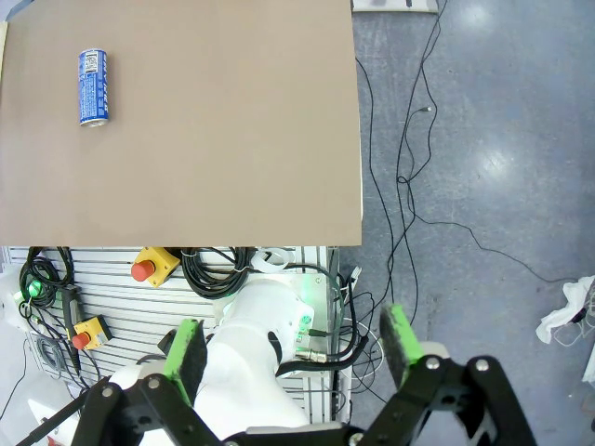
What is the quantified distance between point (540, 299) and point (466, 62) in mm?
1134

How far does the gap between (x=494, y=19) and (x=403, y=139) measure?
0.731 m

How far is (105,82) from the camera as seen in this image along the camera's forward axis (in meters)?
0.465

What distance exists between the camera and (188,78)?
466 millimetres

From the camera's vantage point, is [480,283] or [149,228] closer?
[149,228]

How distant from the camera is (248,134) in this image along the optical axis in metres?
0.471

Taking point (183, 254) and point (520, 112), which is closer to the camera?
point (183, 254)

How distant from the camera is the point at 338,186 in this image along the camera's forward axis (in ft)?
1.539

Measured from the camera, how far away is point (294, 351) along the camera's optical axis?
22.93 inches

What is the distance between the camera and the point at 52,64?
494 mm

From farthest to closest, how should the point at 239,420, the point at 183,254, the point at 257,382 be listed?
the point at 183,254
the point at 257,382
the point at 239,420

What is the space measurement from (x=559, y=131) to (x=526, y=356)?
1.107 m

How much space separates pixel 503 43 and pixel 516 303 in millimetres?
1177

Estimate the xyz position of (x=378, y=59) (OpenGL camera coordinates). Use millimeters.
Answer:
(325, 682, -1208)

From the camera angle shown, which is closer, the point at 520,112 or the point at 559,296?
the point at 520,112

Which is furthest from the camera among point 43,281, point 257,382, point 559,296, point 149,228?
point 559,296

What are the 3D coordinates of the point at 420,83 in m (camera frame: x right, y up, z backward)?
(0.492, 0.583, -1.201)

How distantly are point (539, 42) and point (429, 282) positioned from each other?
123.7 cm

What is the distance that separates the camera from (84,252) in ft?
2.394

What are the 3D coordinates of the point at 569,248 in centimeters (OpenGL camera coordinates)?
(128.3, -9.7, -121.2)

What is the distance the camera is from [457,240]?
129.9 cm

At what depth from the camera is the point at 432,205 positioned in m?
1.290

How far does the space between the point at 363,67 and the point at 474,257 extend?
92.1cm
